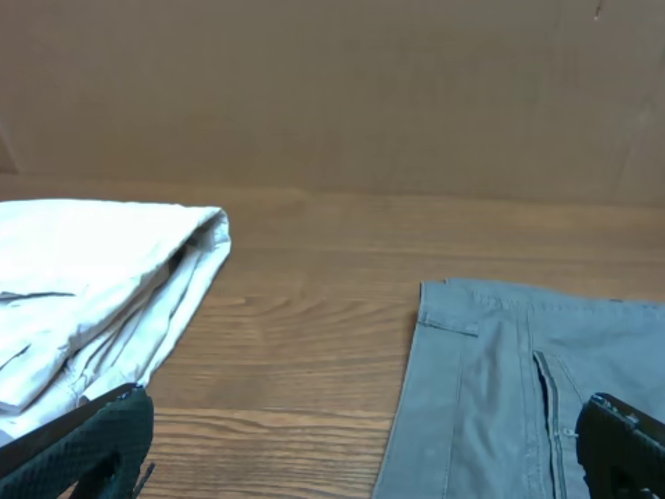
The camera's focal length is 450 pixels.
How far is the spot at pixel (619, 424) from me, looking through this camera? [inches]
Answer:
approximately 3.0 inches
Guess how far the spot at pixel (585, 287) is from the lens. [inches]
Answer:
approximately 16.9 inches
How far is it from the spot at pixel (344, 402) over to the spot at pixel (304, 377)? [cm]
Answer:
approximately 3.7 centimeters
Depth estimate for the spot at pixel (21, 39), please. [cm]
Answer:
approximately 53.7 centimeters
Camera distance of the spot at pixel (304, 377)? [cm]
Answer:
approximately 32.7 centimeters
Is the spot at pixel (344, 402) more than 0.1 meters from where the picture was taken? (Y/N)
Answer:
Y
